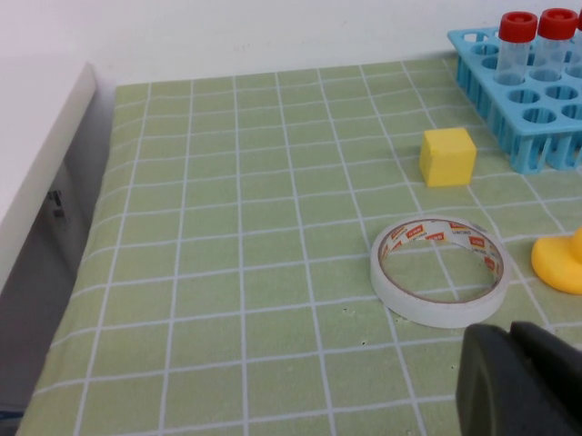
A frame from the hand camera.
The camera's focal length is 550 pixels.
- more distant: the tape roll located at [439, 272] or the surface at [180, 194]: The surface at [180, 194]
- the surface at [191, 274] distance from viewpoint: 41 cm
- spatial distance the surface at [268, 356] to the tape roll located at [439, 272]: 14 cm
- camera-to-surface at [448, 255] distance: 41 cm
- range to the surface at [9, 372]: 64 cm
- distance camera to the surface at [196, 285]: 40 cm
- the surface at [268, 356] depth value: 35 cm
